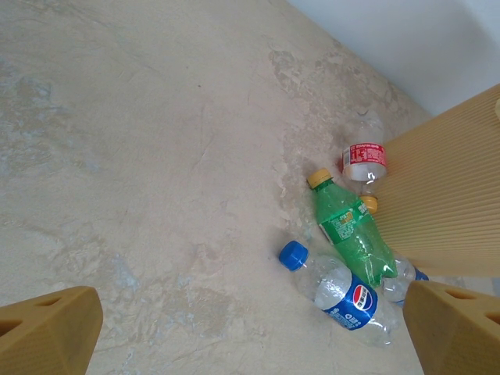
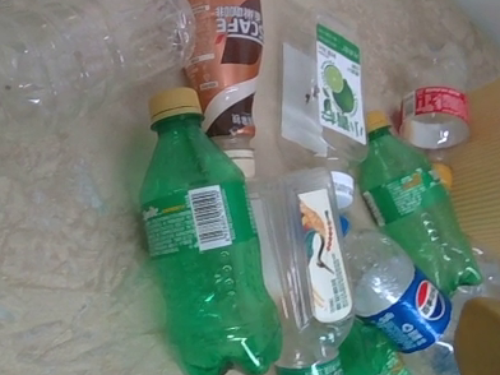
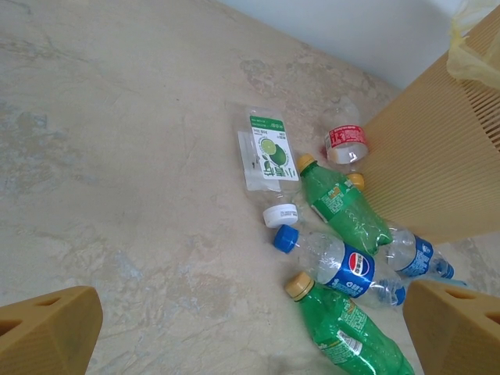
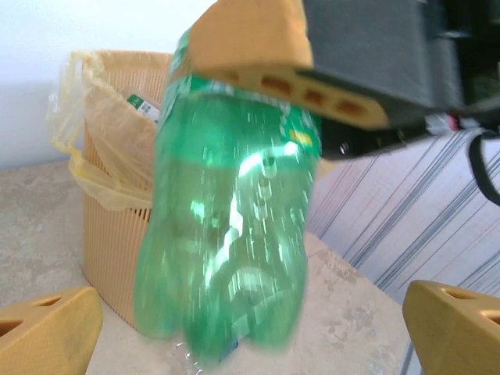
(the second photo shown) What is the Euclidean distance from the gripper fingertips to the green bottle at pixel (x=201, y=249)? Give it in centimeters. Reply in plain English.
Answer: That's about 15.7 cm.
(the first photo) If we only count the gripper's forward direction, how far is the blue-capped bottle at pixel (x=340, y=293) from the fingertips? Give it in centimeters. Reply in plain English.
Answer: 17.4 cm in the pointing direction.
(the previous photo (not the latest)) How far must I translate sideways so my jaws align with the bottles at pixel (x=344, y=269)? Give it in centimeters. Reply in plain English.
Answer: I'd say 10.6 cm right.
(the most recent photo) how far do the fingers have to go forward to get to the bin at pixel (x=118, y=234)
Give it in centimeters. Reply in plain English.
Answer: Estimated 20.3 cm.
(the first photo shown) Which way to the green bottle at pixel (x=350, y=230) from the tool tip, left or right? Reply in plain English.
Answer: Right for the green bottle at pixel (x=350, y=230).
